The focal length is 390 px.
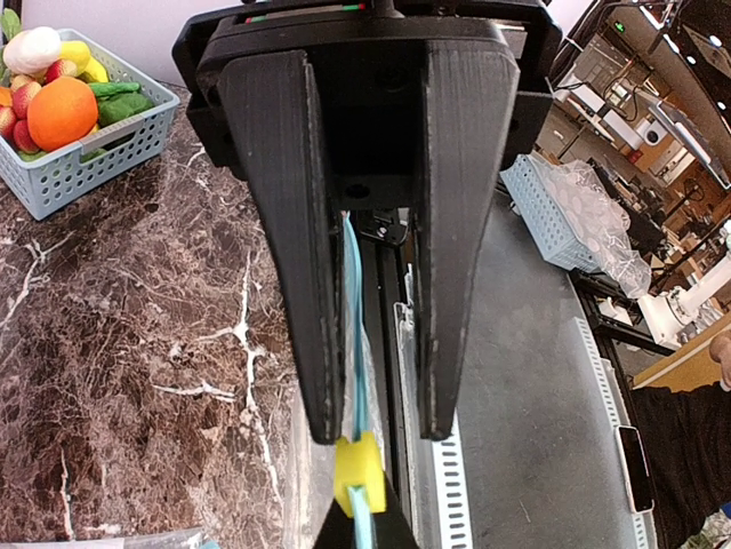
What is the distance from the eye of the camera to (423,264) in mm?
72

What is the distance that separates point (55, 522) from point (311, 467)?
0.216 meters

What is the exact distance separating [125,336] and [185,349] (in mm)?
56

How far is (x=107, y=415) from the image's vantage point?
0.254m

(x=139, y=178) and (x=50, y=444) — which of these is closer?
(x=50, y=444)

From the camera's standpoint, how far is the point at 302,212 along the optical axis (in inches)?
2.76

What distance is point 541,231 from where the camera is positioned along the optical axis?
68.6cm

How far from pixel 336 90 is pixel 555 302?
0.674 m

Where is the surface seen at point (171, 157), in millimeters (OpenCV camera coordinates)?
(-237, -153, 452)

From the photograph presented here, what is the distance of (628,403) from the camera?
1.896 feet

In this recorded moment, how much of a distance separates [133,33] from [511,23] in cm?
72.3

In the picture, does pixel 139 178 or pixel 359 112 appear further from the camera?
pixel 139 178

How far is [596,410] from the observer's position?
1.695ft

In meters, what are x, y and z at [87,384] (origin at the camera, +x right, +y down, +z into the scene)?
(-0.218, 0.088, 0.259)

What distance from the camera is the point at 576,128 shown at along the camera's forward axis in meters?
3.819

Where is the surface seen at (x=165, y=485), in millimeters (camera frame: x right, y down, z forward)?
(-144, 158, 244)

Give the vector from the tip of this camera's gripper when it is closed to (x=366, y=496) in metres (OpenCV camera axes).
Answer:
(0.000, -0.012, -0.025)

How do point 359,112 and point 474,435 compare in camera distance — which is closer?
point 359,112

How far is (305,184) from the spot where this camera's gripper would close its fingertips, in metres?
0.075

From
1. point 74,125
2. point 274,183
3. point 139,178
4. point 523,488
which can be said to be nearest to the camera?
point 274,183

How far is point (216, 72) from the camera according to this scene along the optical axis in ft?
0.249

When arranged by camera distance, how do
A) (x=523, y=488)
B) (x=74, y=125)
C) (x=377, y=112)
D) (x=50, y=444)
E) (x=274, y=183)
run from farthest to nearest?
(x=523, y=488) > (x=74, y=125) > (x=50, y=444) > (x=377, y=112) > (x=274, y=183)

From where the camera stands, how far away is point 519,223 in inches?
30.03

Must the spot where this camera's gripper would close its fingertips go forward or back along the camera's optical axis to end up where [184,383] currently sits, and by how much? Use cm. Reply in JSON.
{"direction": "forward", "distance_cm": 20.9}

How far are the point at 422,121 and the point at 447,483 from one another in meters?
0.369

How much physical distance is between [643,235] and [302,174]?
3.806 metres

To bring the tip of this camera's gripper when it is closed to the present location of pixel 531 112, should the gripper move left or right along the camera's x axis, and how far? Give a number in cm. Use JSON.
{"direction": "right", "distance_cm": 4.6}
